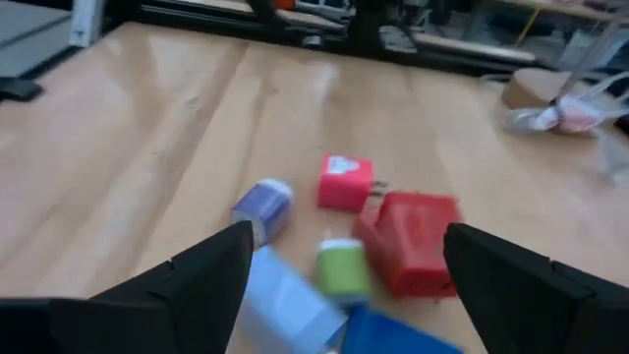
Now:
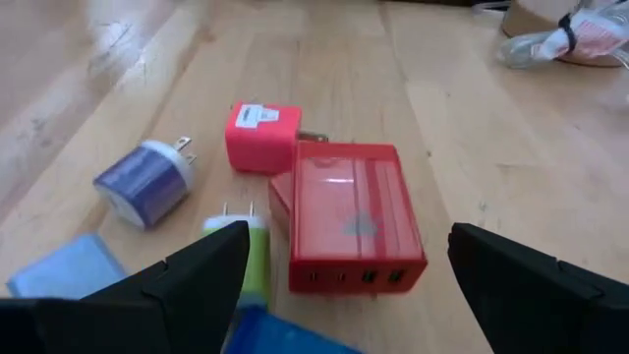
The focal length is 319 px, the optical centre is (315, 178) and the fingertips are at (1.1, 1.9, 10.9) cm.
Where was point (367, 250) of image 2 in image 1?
[443, 266]
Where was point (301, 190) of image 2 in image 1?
[399, 226]
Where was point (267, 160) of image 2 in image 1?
[350, 200]
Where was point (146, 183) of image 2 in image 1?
[271, 211]
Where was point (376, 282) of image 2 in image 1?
[450, 287]
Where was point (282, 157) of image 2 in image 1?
[360, 198]
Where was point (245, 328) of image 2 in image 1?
[357, 319]
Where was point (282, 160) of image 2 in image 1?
[360, 200]
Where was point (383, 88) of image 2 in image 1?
[417, 144]
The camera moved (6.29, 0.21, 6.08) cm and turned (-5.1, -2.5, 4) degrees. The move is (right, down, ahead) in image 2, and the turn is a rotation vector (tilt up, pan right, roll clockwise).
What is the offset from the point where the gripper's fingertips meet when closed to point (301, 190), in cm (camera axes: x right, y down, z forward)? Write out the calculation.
Same point in image 1: (399, 226)
Lens distortion: small
Without the rotation = (399, 226) rotated by (5.1, 2.5, -4) degrees = (415, 191)
Shift in x = 415 − 301 = 114 px
Pixels from centre = 415 − 315 = 100 px
Depth = (focal length × move right − pixels from centre × move ahead) / shift = (319 × 6.29 − 100 × 6.08) / 114 = (2006.51 − 608) / 114 = 1398.51 / 114 = 12.3 cm
Right of the camera = (x − centre x) × depth / focal length = (301 − 315) × 12.3 / 319 = -0.5 cm
Down from the camera = (y − centre y) × depth / focal length = (190 − 178) × 12.3 / 319 = 0.5 cm
Offset = (right, down, depth) − fingertips = (-0.5, 0.5, 12.3) − (1.1, 1.9, 10.9) = (-1.6, -1.4, 1.4) cm
Between the fingers? no
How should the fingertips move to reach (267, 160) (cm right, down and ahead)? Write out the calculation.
Same point in image 1: (350, 200)
Lens distortion: small
Without the rotation = (350, 200) rotated by (5.1, 2.5, -4) degrees = (365, 169)
Shift in x = 365 − 267 = 98 px
Pixels from centre = 365 − 315 = 50 px
Depth = (focal length × move right − pixels from centre × move ahead) / shift = (319 × 6.29 − 50 × 6.08) / 98 = (2006.51 − 304) / 98 = 1702.51 / 98 = 17.4 cm
Right of the camera = (x − centre x) × depth / focal length = (267 − 315) × 17.4 / 319 = -2.6 cm
Down from the camera = (y − centre y) × depth / focal length = (160 − 178) × 17.4 / 319 = -1.0 cm
Offset = (right, down, depth) − fingertips = (-2.6, -1.0, 17.4) − (1.1, 1.9, 10.9) = (-3.7, -2.9, 6.5) cm
Between the fingers? no
